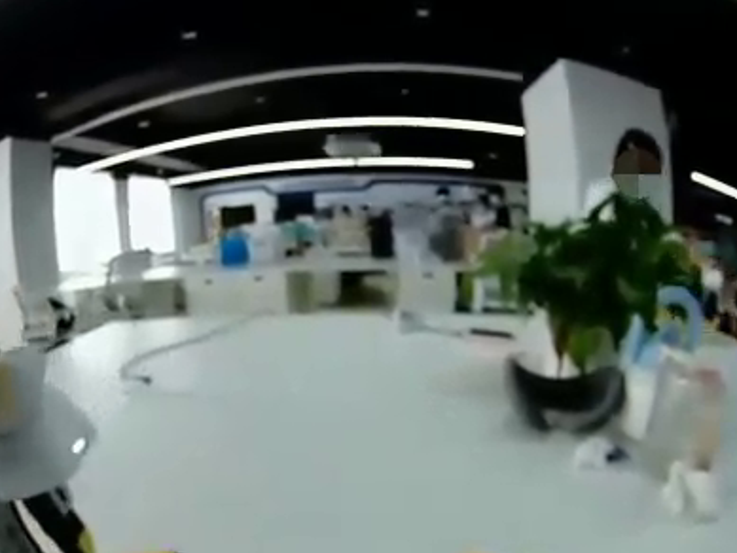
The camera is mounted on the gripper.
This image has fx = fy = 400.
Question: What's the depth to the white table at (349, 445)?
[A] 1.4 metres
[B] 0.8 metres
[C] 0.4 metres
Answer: [C]

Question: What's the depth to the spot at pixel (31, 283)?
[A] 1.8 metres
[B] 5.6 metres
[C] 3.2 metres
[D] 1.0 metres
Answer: [C]

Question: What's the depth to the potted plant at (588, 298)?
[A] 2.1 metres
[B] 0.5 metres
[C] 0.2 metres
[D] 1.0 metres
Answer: [B]

